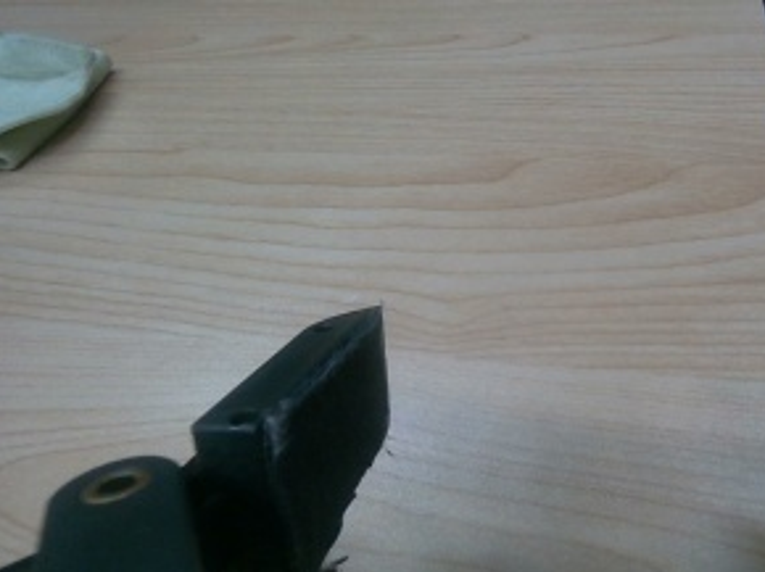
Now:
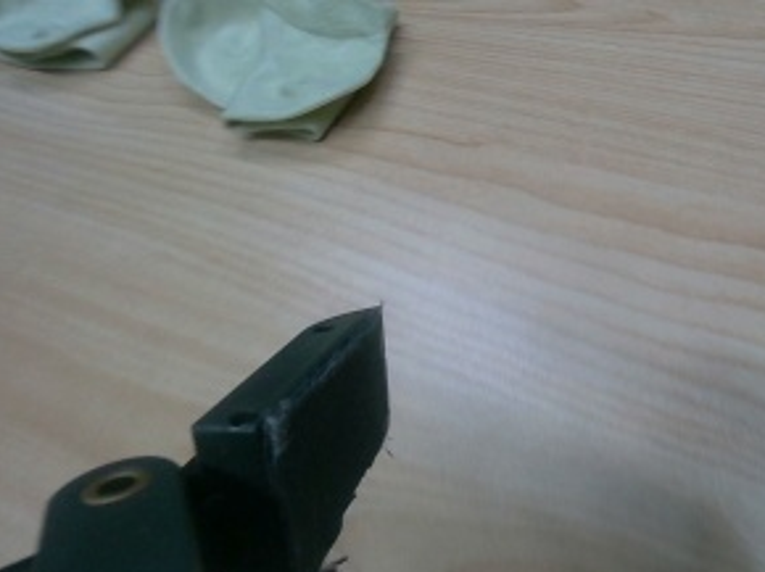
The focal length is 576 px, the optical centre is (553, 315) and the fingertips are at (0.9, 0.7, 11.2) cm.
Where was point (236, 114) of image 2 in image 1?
out of view
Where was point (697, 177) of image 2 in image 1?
[376, 144]
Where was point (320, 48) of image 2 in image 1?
[19, 91]
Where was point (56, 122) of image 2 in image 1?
out of view
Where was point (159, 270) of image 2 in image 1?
out of view
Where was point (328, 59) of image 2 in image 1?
[26, 98]
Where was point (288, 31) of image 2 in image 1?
out of view
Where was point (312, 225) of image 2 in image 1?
[3, 238]
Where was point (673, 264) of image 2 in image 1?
[347, 208]
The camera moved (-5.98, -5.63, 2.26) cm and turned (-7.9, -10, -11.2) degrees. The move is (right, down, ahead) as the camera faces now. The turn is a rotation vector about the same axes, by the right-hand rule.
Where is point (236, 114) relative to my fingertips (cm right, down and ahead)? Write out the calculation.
Match in image 1: out of view, so can't triangulate
Depth by eye ≈ 20.7 cm
Right of the camera = (x - centre x) * depth / focal length = (236 - 553) * 20.7 / 576 = -11.4 cm
Down from the camera = (y - centre y) * depth / focal length = (114 - 315) * 20.7 / 576 = -7.2 cm
Offset = (right, down, depth) - fingertips = (-11.4, -7.2, 20.7) - (0.9, 0.7, 11.2) = (-12.3, -7.9, 9.5) cm
Between the fingers? no
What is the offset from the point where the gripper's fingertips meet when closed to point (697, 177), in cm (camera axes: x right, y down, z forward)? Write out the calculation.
Match in image 1: (376, 144)
Lens distortion: small
Corrected for the turn = (376, 144) rotated by (7.9, 10, 11.2) degrees = (519, 38)
Shift in x = 519 - 697 = -178 px
Pixels from centre = 519 - 553 = -34 px
Depth = (focal length * move right - pixels from centre * move ahead) / shift = (576 * (-5.98) - (-34) * 2.26) / (-178) = (-3444.48 - (-76.84)) / (-178) = -3367.64 / (-178) = 18.9 cm
Right of the camera = (x - centre x) * depth / focal length = (697 - 553) * 18.9 / 576 = 4.7 cm
Down from the camera = (y - centre y) * depth / focal length = (177 - 315) * 18.9 / 576 = -4.5 cm
Offset = (right, down, depth) - fingertips = (4.7, -4.5, 18.9) - (0.9, 0.7, 11.2) = (3.8, -5.2, 7.7) cm
Between the fingers? no
